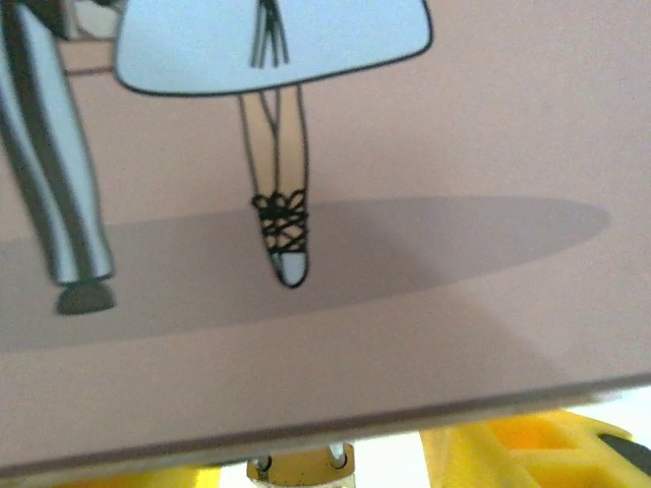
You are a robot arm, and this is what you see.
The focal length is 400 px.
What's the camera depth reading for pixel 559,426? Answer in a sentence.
The camera is 0.066 m from pixel 559,426.
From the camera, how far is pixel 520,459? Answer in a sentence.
Its depth is about 0.058 m.
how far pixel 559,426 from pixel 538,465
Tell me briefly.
~0.012 m
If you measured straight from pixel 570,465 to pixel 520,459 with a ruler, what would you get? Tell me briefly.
Somewhere around 0.007 m.
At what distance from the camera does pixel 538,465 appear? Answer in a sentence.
It's 0.058 m away.
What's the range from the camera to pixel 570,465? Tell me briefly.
Depth: 0.058 m.
